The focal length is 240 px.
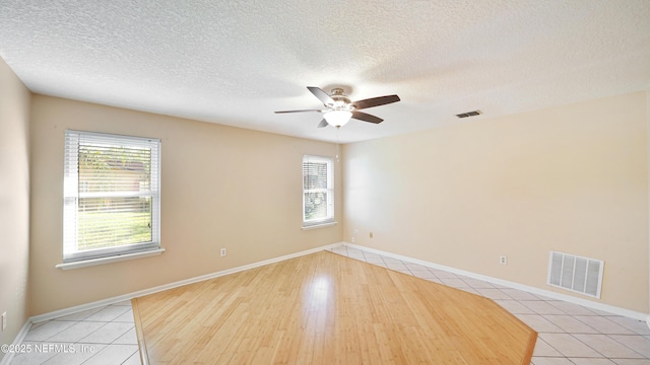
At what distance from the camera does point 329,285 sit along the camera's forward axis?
332cm

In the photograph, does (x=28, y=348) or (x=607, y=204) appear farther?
(x=607, y=204)

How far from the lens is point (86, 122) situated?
106 inches

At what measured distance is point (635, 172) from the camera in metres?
2.49

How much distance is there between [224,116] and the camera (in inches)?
128

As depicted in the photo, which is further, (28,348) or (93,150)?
(93,150)

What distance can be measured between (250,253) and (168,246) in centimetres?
123

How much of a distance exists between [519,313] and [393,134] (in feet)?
10.3

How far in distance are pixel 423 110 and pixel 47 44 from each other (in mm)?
3467

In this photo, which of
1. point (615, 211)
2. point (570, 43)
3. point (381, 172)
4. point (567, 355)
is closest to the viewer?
point (570, 43)

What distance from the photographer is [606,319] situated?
96.2 inches

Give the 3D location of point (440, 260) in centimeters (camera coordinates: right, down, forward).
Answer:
(195, 131, 398)

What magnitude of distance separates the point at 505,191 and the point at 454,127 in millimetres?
1208

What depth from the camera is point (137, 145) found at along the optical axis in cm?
302

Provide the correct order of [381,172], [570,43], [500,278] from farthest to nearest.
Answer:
[381,172]
[500,278]
[570,43]

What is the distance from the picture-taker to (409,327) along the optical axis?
231 cm

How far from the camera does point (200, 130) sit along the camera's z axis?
11.5 feet

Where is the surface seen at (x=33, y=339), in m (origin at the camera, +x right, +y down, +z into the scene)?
(-2.64, 1.42, 2.13)

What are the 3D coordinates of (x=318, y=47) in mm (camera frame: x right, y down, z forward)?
(-46, -948, 1647)

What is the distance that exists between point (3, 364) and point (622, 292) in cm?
564

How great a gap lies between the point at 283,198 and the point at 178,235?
1.79 metres

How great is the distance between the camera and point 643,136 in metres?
2.44

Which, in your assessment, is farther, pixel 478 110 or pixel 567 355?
pixel 478 110
